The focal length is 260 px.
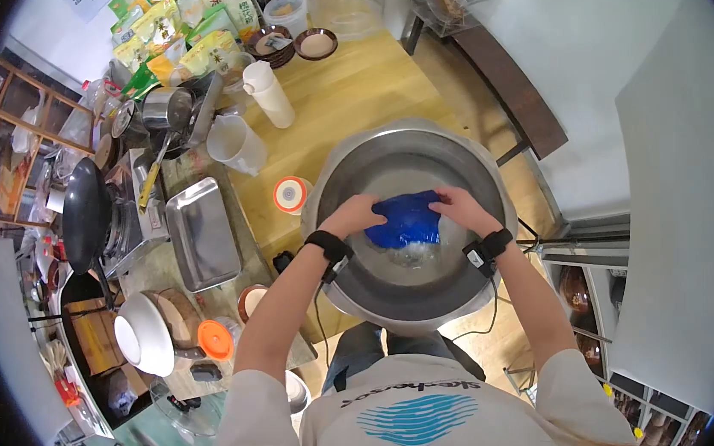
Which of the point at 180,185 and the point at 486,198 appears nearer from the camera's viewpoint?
the point at 486,198

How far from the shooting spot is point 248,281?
1.909 ft

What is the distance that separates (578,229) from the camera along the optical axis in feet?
3.488

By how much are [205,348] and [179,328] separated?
94 mm

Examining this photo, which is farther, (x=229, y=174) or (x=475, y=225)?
(x=229, y=174)

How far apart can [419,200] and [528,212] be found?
3.835ft

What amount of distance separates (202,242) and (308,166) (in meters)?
0.461

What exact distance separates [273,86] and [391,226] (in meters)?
0.378

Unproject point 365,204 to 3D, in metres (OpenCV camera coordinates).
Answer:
(0.015, -0.031, 0.438)

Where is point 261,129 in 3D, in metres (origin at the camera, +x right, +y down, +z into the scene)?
(-0.262, -0.251, 0.653)

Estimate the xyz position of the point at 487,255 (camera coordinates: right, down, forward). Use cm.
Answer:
(20.9, 5.5, 38.6)

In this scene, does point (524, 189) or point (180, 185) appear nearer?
point (180, 185)

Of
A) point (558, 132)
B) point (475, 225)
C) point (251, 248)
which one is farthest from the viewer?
point (558, 132)

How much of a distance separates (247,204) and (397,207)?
1.230 feet

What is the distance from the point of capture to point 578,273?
961mm

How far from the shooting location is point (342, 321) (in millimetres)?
598

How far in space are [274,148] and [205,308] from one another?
467 mm

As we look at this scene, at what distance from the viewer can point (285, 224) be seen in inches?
24.38

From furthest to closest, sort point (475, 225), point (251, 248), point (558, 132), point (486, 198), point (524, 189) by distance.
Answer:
point (524, 189), point (558, 132), point (251, 248), point (486, 198), point (475, 225)

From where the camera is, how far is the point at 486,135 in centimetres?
127.7

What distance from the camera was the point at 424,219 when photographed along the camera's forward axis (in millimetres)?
505

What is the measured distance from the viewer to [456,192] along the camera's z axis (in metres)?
0.440

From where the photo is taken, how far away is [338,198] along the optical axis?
0.567 m
